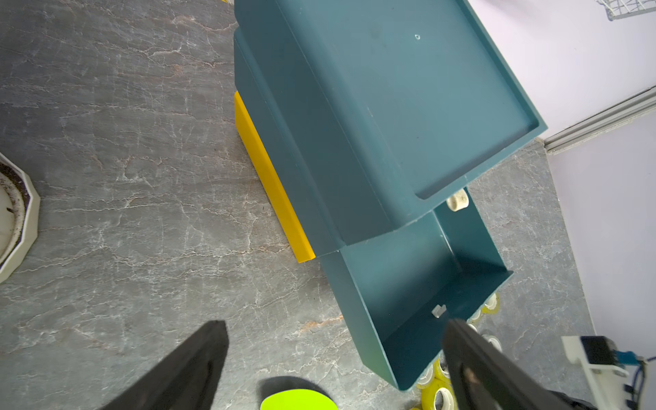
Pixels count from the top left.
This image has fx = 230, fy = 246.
Q: I need the approach-axis distance from the fingertips to the yellow block. [cm]
A: 19.0cm
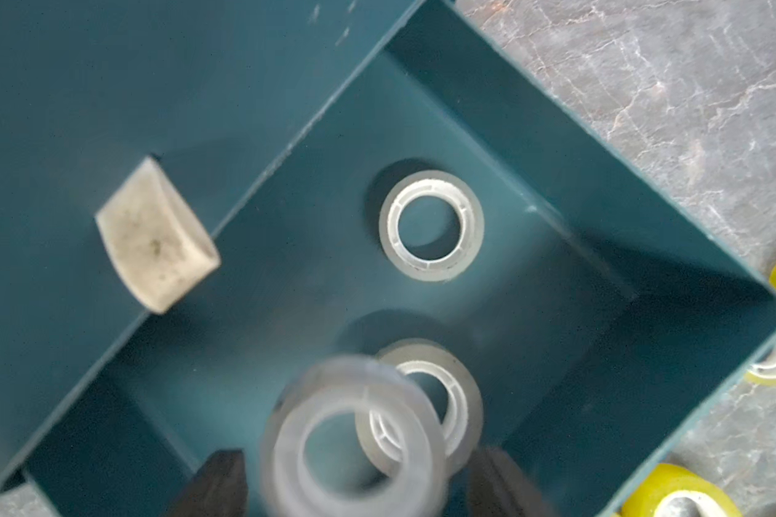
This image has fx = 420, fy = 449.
Q: I need the approach-axis distance from the fingertips to the open drawer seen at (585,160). [cm]
A: 6.3cm
